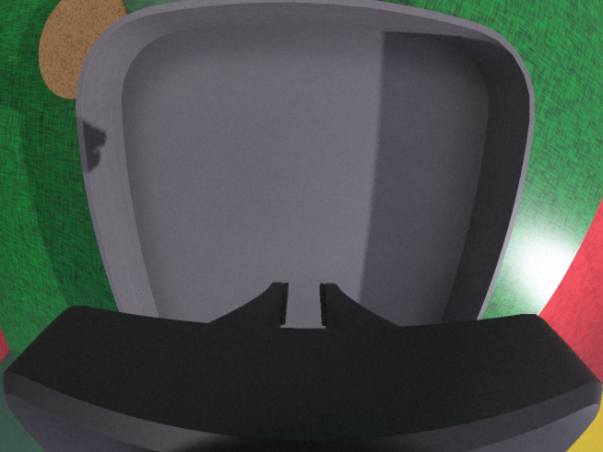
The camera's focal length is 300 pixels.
Between the spot at pixel (35,184) and the coaster at (76,34), the nearer to the camera turns out to be the coaster at (76,34).
Looking through the camera, the spot at pixel (300,306) is about 238 millimetres away.
The tray at (302,156) has a depth from the camera of 190 millimetres.
When the spot at pixel (29,232) and the spot at pixel (555,26) are compared by distance to the camera, the closer is the spot at pixel (555,26).
The spot at pixel (378,76) lies at roughly 170 millimetres from the camera.
